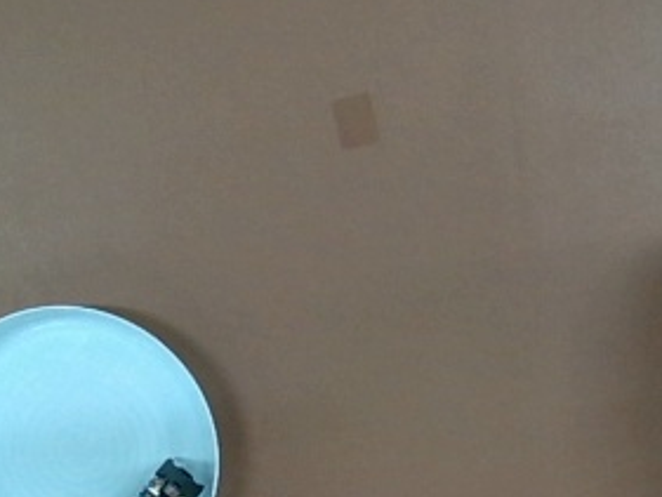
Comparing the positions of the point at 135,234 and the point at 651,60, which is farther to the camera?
the point at 135,234

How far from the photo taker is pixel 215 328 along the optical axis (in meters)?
0.568

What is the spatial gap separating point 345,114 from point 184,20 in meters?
0.109

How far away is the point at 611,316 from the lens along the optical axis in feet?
1.772

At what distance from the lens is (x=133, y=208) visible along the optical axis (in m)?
0.574

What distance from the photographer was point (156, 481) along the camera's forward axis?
0.542 metres

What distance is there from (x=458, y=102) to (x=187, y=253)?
0.186m

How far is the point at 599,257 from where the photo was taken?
541 mm

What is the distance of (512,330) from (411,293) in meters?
0.066

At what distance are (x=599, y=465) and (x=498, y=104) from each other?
0.744ft

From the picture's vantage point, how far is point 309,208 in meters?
0.561

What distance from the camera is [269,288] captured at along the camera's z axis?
22.22 inches

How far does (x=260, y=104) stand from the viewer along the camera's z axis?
56.4 centimetres

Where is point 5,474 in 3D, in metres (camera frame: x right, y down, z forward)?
(-0.206, 0.144, 0.584)

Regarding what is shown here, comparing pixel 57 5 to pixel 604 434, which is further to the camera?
pixel 57 5

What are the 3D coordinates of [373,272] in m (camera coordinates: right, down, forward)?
(0.026, 0.015, 0.557)

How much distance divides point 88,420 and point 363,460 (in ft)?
0.573

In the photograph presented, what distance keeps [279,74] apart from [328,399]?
0.645 feet

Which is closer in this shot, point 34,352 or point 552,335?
point 552,335

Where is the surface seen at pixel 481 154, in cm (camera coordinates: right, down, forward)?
(9.0, -5.5, 54.9)

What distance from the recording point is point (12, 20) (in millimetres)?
581
